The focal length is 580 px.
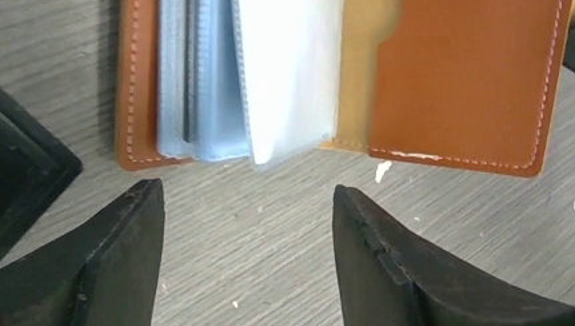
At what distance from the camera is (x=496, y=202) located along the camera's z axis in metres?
0.312

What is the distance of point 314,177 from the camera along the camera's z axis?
0.224m

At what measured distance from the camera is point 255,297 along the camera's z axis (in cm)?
22.0

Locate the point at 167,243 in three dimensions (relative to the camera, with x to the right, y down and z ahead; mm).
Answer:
(-40, 26, 190)

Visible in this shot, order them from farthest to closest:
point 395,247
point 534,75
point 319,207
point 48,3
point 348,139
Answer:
point 319,207
point 348,139
point 534,75
point 48,3
point 395,247

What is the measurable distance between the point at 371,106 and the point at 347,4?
0.118 feet

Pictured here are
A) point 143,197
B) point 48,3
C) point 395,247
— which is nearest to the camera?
point 395,247

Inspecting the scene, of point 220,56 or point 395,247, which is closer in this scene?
point 395,247

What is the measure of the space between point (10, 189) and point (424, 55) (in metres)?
0.132

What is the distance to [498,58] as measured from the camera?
185 millimetres

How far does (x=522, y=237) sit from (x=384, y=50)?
0.192 metres

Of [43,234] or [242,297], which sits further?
[242,297]

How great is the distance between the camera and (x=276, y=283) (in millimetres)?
226

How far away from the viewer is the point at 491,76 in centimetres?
18.7

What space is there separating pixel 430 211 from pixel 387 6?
11.9 cm

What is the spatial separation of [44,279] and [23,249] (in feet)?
0.289

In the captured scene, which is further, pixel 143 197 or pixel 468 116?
pixel 468 116

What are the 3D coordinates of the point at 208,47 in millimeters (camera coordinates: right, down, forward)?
(-22, -33, 161)

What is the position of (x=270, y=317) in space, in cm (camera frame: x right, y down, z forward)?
(-0.7, 5.9, 22.8)

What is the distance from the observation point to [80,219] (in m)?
0.169

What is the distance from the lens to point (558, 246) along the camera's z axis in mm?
370

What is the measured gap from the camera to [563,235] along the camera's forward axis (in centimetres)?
36.9

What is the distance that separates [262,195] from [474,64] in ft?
0.279
